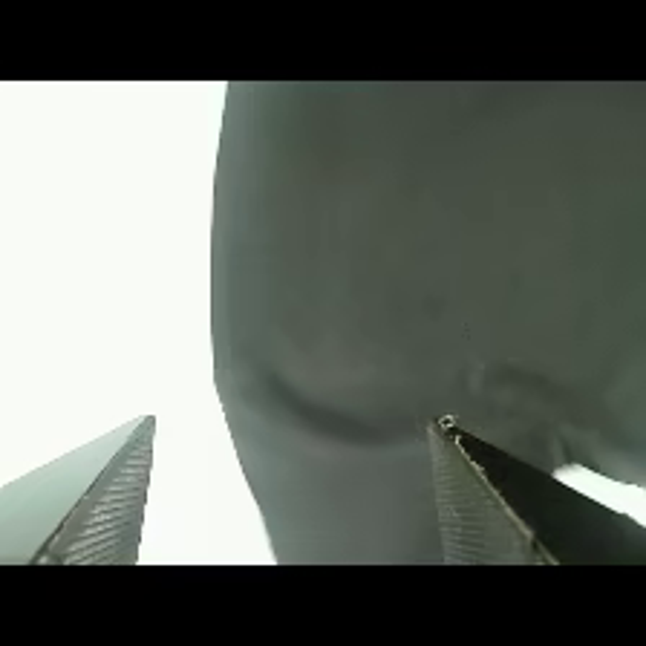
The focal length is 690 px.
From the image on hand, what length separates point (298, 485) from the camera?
32.1cm

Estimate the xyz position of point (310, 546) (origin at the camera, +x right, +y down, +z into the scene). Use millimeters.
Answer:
(4, 107, 348)

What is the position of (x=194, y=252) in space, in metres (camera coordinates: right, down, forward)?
(-0.037, -0.029, 0.241)

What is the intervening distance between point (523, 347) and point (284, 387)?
0.375 ft

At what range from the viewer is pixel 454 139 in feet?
0.819

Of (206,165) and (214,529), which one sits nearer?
(206,165)

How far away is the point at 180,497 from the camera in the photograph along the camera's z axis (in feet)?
0.986

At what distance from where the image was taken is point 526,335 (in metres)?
0.314

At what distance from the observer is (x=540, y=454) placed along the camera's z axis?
1.204 feet

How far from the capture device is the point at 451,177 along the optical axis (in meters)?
0.258

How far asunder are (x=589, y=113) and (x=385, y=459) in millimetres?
173

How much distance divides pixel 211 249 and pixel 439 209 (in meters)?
0.088

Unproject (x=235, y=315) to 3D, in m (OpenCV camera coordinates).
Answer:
(-0.025, -0.007, 0.261)

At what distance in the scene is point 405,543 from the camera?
37.2 centimetres

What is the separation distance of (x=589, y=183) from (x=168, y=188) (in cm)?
16.7

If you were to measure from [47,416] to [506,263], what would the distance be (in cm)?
19.1

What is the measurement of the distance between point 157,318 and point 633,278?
0.213m

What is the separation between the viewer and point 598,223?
0.950 ft

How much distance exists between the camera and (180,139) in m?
0.218

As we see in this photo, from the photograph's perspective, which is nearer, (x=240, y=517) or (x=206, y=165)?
(x=206, y=165)

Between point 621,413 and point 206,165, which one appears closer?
point 206,165
